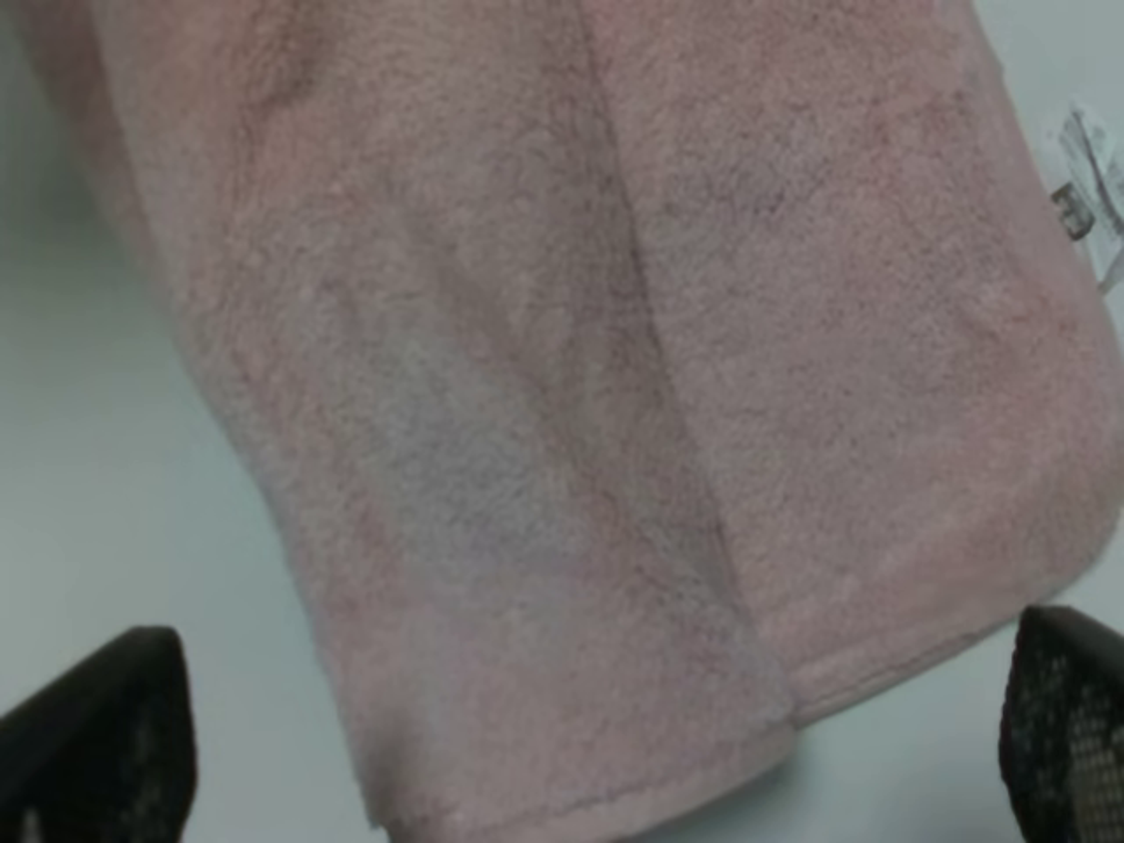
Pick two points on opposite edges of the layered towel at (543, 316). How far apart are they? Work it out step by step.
Physical size ≈ 16.0 cm
Endpoints: (239, 454), (1010, 105)
Apparent size = √((1010 − 239)² + (454 − 105)²) = 846 px
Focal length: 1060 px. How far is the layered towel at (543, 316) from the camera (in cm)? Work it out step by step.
Distance = focal length × physical size / apparent size = 1060 × 16.0 / 846 = 20.0 cm
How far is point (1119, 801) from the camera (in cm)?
10.0
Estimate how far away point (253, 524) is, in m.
0.215
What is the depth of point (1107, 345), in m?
0.211
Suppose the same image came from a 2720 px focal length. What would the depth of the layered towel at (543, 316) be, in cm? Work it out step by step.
Distance = focal length × physical size / apparent size = 2720 × 16.0 / 846 = 51.4 cm
